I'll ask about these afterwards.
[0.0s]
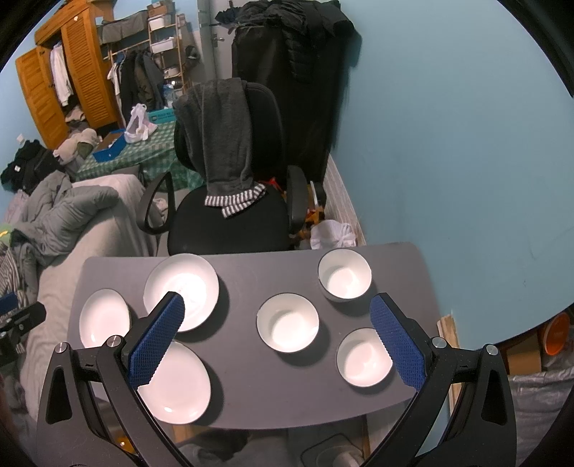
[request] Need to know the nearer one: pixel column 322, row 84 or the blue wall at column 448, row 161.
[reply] the blue wall at column 448, row 161
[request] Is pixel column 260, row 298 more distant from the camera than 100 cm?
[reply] nope
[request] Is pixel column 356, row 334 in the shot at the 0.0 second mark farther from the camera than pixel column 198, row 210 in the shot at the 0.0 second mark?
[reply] nope
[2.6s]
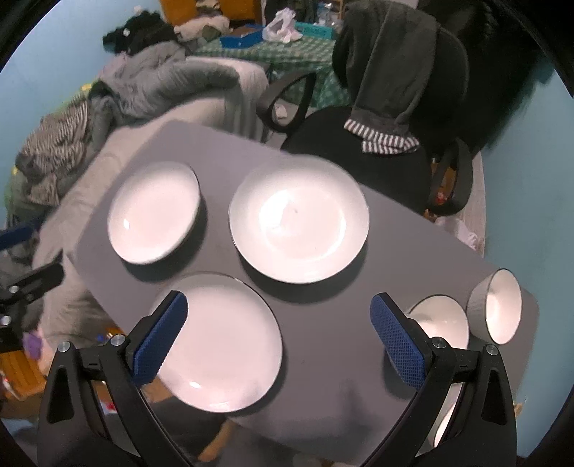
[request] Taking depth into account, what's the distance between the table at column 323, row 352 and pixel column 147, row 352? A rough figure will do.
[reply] 22 cm
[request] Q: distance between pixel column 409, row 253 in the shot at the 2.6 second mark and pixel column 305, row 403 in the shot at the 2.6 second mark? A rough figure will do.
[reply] 24 cm
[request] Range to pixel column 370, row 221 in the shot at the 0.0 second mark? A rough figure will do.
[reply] 80 cm
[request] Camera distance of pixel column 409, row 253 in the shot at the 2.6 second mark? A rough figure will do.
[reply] 27 cm
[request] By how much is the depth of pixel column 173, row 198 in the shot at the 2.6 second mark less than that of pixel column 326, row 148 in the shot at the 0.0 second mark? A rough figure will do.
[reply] 83 cm
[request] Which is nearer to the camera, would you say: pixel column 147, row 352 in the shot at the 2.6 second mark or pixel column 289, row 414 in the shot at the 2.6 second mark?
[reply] pixel column 147, row 352 in the shot at the 2.6 second mark
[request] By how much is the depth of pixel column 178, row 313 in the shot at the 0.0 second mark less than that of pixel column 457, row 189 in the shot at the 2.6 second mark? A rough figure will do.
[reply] 27 cm
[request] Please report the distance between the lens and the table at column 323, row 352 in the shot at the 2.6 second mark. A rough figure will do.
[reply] 23 cm
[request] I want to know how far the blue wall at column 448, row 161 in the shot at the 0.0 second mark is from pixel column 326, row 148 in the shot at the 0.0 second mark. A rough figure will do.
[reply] 86 cm
